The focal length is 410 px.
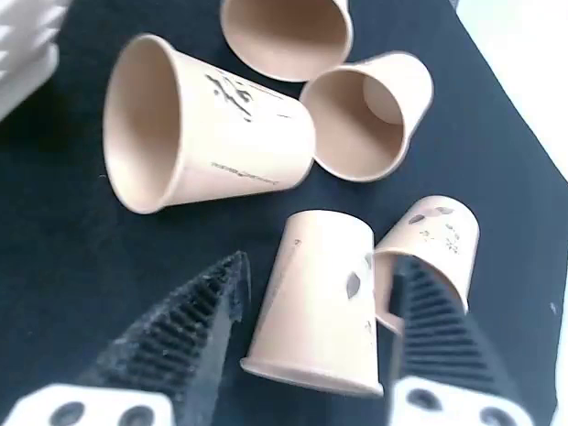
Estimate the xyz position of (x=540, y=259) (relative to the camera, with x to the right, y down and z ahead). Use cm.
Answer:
(28.4, 5.2, 46.5)

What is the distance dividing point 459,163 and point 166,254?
0.293m

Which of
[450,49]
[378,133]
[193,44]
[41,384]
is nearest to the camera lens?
[41,384]

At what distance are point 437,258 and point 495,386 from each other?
0.612 feet

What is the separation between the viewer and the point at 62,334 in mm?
192

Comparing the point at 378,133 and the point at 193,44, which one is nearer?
the point at 193,44

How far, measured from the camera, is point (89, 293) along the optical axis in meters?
0.200

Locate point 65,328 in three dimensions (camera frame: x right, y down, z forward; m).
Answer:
(-0.100, 0.053, 0.193)

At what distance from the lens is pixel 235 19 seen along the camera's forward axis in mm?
252

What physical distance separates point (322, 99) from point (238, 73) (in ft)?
0.200

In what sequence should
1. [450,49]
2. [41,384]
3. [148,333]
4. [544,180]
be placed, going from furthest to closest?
[544,180]
[450,49]
[41,384]
[148,333]

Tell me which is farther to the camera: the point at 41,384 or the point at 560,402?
the point at 560,402

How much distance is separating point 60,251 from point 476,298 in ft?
1.131

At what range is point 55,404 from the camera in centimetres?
7.4

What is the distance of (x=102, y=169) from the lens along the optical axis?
208 millimetres

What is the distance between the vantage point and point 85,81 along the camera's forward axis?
20.8cm

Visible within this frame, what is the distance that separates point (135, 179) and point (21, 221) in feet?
0.170

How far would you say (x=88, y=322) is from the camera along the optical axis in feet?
0.650

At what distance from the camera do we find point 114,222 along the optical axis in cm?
21.0

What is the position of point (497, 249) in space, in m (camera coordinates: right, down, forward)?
(0.212, 0.036, 0.416)

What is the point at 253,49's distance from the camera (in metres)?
0.265

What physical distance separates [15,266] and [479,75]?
438 mm

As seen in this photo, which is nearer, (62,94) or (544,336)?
(62,94)
